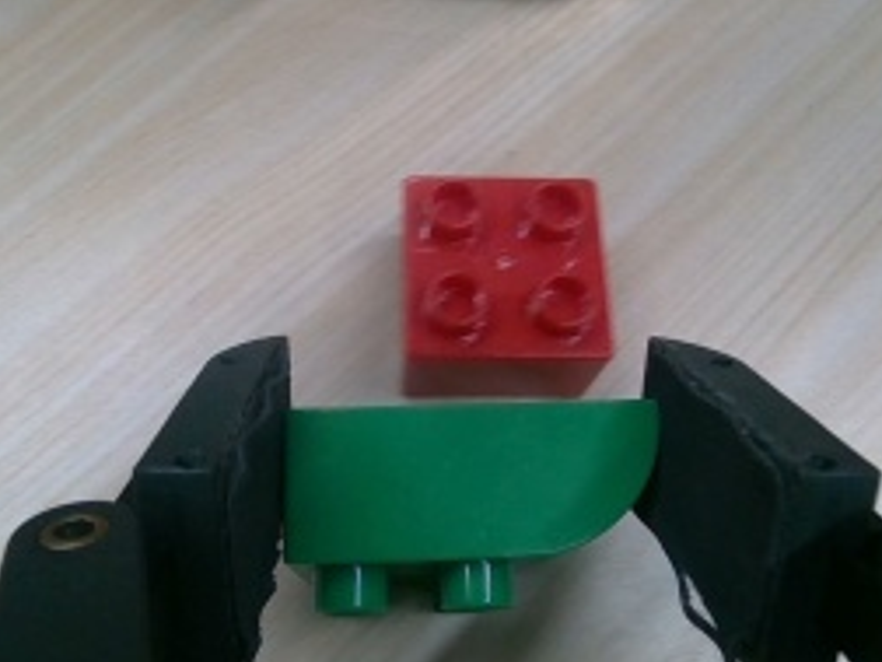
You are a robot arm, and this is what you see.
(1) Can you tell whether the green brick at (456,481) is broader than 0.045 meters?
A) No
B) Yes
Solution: A)
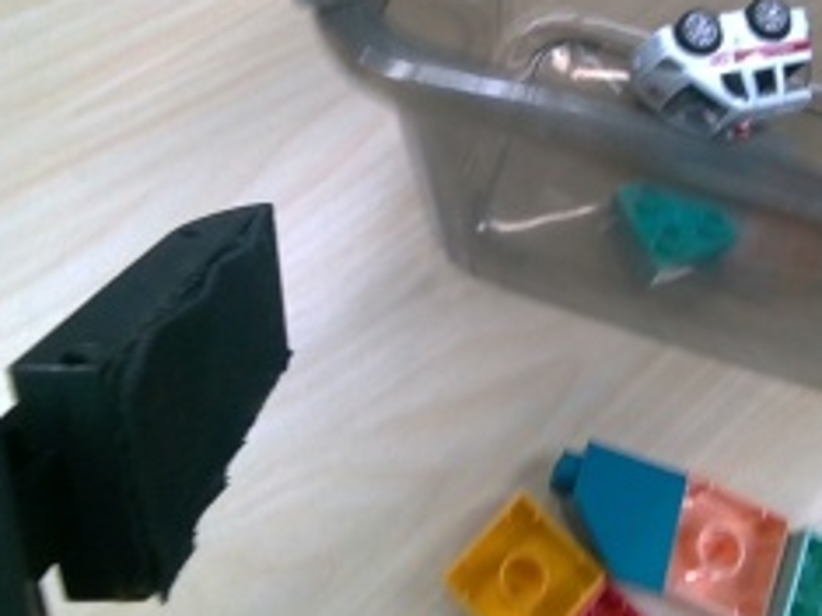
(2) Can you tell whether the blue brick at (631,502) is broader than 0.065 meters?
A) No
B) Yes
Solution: A)
